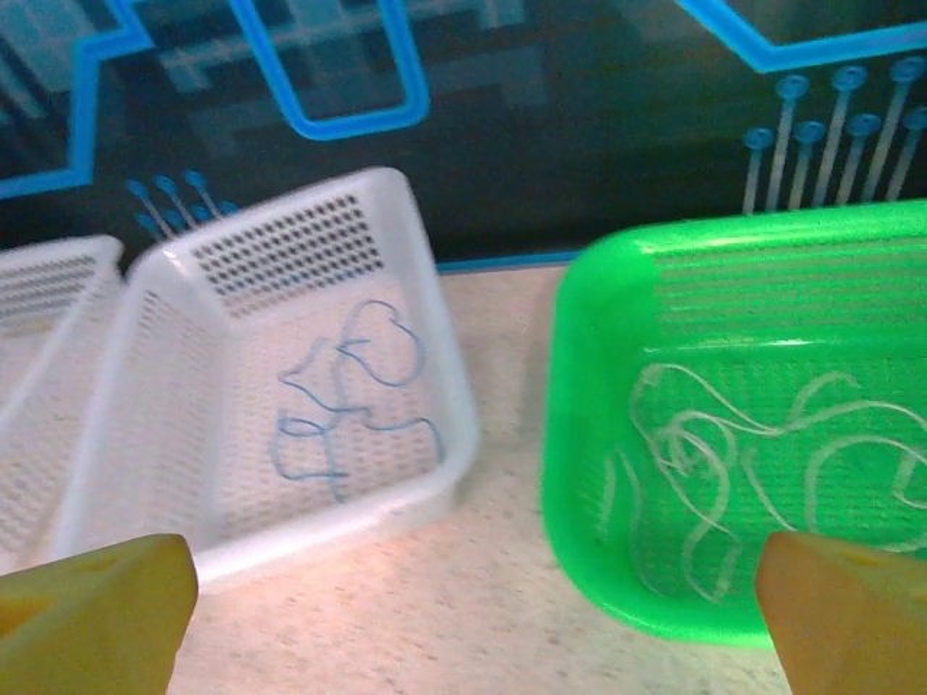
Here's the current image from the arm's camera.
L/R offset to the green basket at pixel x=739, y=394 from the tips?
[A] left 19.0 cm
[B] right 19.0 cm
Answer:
[B] right 19.0 cm
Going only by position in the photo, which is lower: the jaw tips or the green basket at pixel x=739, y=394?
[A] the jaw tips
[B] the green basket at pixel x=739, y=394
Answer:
[A] the jaw tips
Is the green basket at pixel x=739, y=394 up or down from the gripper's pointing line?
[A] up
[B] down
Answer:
[B] down
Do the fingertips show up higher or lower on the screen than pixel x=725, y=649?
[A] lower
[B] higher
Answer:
[B] higher
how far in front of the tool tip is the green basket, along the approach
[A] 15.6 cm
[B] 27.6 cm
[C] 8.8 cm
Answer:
[B] 27.6 cm
